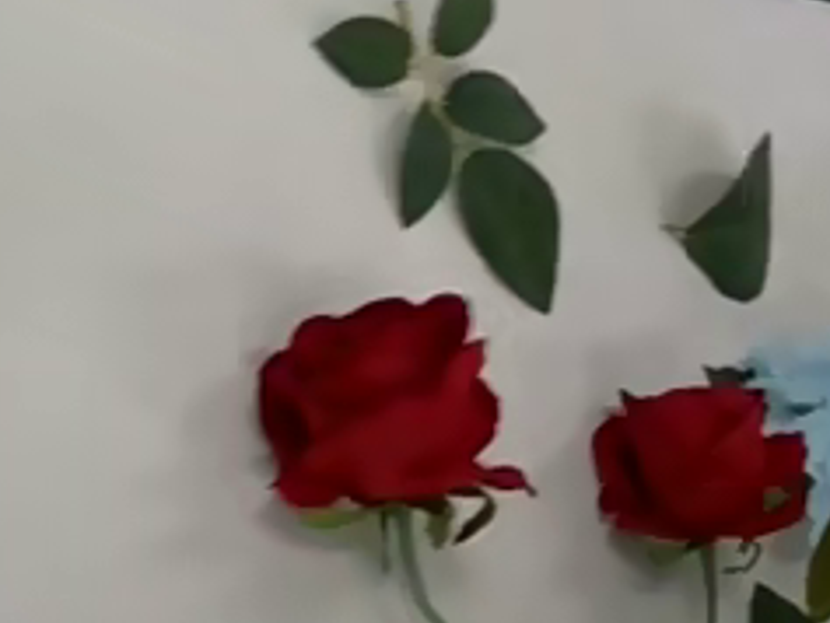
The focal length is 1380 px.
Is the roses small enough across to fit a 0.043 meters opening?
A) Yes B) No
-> B
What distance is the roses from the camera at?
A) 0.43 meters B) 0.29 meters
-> A
